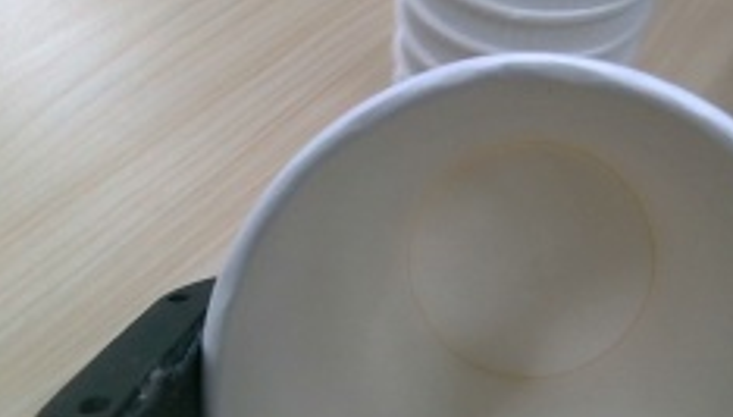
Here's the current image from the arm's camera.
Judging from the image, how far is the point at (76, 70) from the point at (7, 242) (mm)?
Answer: 84mm
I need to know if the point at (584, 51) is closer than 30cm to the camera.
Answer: yes
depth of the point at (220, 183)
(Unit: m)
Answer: 0.262m
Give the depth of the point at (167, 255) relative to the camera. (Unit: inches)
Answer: 9.6in
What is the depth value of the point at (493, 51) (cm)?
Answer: 19.2cm
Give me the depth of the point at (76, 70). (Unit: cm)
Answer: 29.7cm
